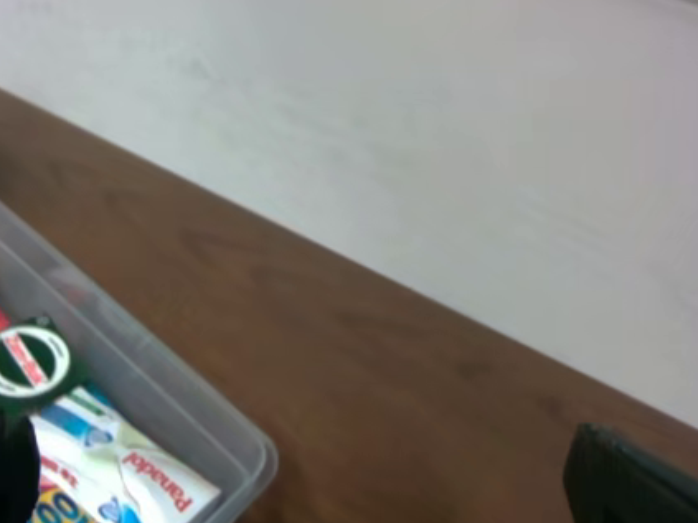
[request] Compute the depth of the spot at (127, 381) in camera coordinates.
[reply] About 36.0 cm.
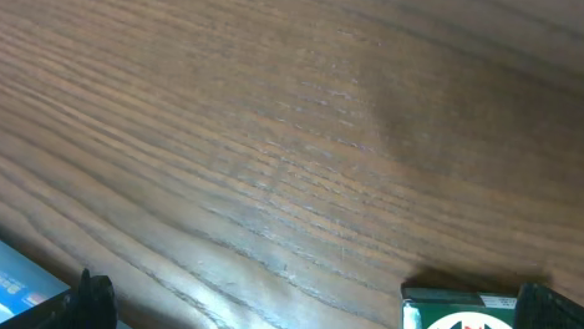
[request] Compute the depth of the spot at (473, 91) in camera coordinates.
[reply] About 20.5 cm.
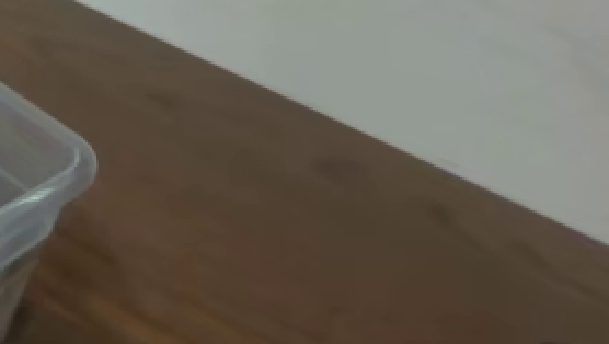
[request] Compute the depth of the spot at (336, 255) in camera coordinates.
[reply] About 46.8 cm.
